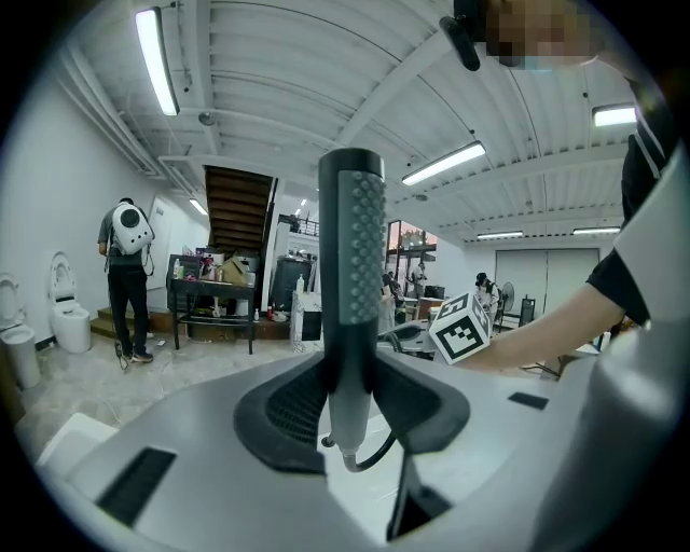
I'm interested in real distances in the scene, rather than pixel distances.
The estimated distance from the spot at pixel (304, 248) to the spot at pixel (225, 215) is 4.8 m.
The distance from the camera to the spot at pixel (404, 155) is 1.9 m.
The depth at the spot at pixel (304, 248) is 7.6 m.
